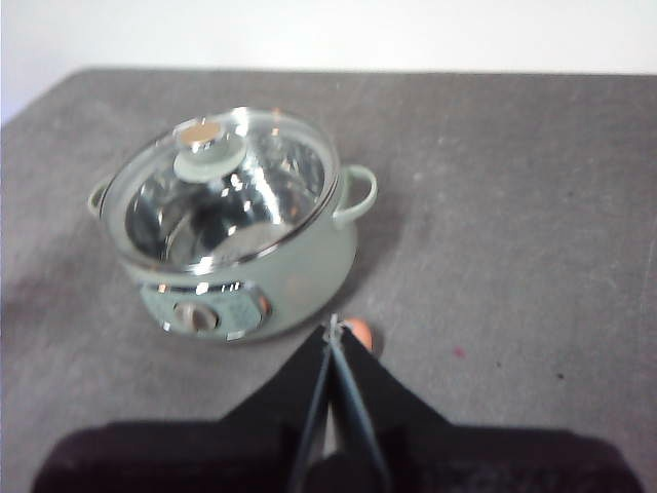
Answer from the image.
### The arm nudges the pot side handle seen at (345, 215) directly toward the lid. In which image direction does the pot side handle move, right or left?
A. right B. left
B

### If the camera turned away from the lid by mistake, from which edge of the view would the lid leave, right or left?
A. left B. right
A

